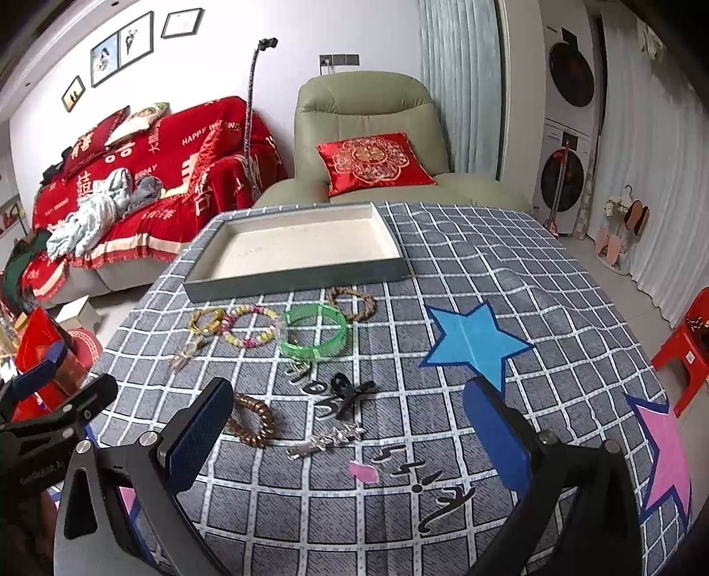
[request] Which one is less deep in the scene, the empty shallow tray at 292,279 or the silver star clip at 325,441?
A. the silver star clip
B. the empty shallow tray
[reply] A
[request] Check whether the distance from the camera to the black bow clip at 350,392 exceeds 28 cm.
A. Yes
B. No
[reply] B
[request] How far does the camera sit from the grey checked cloth at 487,274?
A. 51.8 cm
B. 23.3 cm
C. 34.7 cm
[reply] C
[request] Estimate the distance between the camera and the spot at 430,206.
A. 54.6 cm
B. 83.8 cm
[reply] A
